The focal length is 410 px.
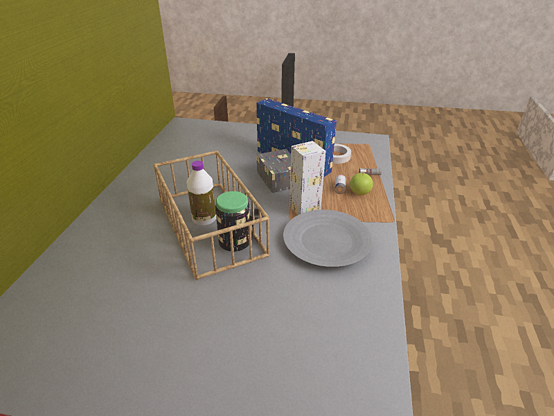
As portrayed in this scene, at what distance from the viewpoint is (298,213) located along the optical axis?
115.7 cm

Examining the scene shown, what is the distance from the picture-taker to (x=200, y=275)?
0.953 metres

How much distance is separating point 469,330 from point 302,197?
4.407 ft

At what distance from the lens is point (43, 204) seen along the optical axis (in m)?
1.012

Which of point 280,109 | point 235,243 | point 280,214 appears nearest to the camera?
point 235,243

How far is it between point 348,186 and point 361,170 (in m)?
0.089

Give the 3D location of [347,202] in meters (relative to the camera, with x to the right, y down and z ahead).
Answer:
(0.213, -0.016, 1.215)

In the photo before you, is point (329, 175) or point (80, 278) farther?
point (329, 175)

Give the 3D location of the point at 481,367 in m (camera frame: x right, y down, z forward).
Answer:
(0.902, 0.700, 1.787)

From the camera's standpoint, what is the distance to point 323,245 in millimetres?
1050

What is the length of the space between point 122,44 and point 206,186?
59.3cm

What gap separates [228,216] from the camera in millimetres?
965

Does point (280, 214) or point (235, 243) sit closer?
point (235, 243)

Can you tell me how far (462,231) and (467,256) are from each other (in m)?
0.236

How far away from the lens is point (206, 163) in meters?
1.402

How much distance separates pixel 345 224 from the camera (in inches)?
43.87

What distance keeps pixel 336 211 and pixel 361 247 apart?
153mm

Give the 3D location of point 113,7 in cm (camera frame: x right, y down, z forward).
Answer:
(-48.8, -59.6, 120.9)

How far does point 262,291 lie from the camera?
92.8 centimetres

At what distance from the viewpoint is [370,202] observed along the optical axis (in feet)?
3.988

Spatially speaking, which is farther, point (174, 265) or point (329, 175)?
point (329, 175)

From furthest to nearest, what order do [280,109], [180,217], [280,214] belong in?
[280,109] → [280,214] → [180,217]

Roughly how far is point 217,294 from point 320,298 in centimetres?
23.2
